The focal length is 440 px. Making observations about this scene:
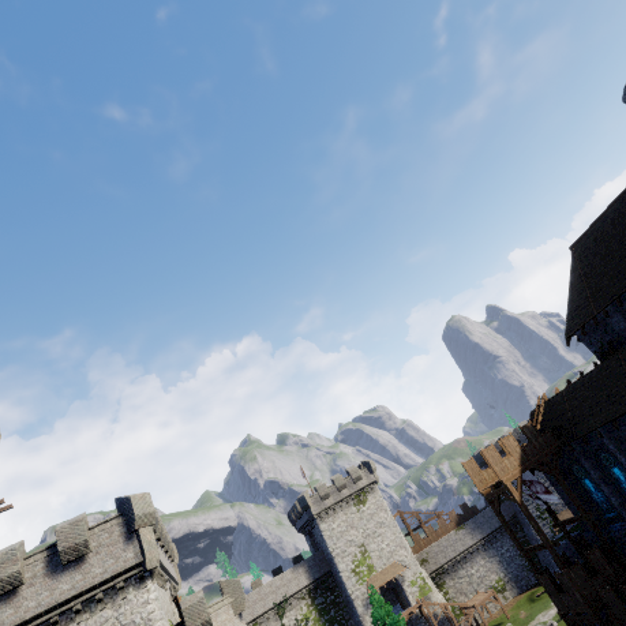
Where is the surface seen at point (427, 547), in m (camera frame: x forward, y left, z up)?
(59.44, -15.74, -31.47)

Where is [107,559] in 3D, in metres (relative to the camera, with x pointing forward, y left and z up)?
(24.43, 10.76, -12.98)

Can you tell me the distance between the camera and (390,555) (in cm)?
5666

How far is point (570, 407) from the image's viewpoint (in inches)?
1238

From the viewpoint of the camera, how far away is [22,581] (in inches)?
912

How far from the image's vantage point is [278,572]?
5974cm

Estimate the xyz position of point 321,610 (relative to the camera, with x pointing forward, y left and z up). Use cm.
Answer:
(5491, -130, -3608)

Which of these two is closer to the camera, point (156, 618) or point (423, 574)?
point (156, 618)

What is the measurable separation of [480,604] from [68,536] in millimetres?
48048

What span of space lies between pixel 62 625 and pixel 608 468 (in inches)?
1328

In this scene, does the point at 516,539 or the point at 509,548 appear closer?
the point at 516,539

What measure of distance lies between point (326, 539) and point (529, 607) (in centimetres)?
2517

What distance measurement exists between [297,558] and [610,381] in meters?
48.6

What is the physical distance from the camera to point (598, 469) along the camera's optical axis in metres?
30.2

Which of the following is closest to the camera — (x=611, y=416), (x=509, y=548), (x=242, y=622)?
(x=611, y=416)

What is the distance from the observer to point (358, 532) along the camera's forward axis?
57.6 metres

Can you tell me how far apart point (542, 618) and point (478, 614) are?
11410mm

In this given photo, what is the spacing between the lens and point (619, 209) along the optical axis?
93.8 ft

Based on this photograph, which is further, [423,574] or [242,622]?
[423,574]

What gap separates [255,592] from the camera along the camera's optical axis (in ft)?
179

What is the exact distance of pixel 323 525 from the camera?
2260 inches

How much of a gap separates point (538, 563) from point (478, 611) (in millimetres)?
12878

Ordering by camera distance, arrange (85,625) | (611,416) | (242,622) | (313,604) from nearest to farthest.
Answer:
(85,625)
(611,416)
(242,622)
(313,604)
